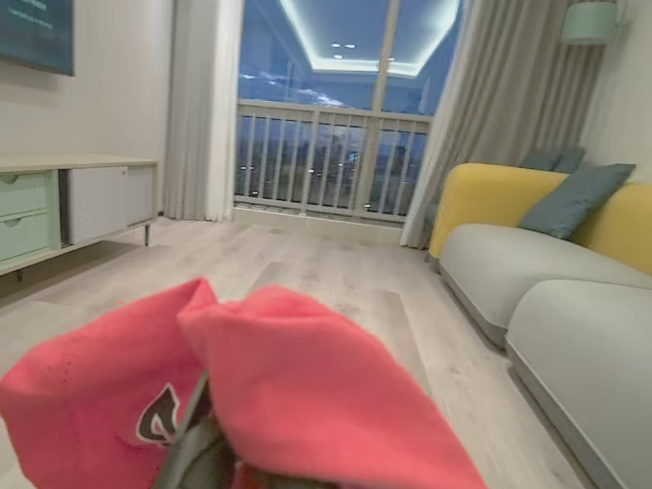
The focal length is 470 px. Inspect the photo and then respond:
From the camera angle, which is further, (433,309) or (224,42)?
(224,42)

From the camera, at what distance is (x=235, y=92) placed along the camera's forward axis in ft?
12.359

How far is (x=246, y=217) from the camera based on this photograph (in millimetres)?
4116

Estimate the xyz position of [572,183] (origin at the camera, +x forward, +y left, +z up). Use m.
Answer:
(2.790, -1.290, 0.313)

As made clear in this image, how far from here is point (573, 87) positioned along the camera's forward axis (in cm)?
377.5

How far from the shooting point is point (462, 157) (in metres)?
3.934

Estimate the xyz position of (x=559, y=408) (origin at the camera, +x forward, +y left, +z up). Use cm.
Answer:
(130.9, -59.8, -42.9)

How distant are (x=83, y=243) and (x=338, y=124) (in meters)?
2.713

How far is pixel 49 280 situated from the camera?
6.381 ft

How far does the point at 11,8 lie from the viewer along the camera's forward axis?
1.643 metres

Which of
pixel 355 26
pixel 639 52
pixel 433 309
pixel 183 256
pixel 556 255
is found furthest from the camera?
pixel 355 26

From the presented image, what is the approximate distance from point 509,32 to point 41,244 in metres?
3.501

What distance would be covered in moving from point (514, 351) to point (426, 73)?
3.041 m

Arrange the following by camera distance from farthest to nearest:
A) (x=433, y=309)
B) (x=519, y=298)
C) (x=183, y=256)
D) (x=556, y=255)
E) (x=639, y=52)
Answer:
(x=639, y=52) → (x=183, y=256) → (x=433, y=309) → (x=556, y=255) → (x=519, y=298)

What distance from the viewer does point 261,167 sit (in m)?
4.274

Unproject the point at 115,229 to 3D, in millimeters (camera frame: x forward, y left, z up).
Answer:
(2297, 1075, 77)

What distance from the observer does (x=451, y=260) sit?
8.915 ft

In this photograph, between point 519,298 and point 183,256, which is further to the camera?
point 183,256

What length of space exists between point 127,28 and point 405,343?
2456 millimetres

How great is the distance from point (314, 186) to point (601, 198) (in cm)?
228.4

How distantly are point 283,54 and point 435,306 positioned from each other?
2.710 m

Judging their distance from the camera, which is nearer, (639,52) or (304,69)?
(639,52)

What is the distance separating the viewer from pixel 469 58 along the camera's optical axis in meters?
3.763
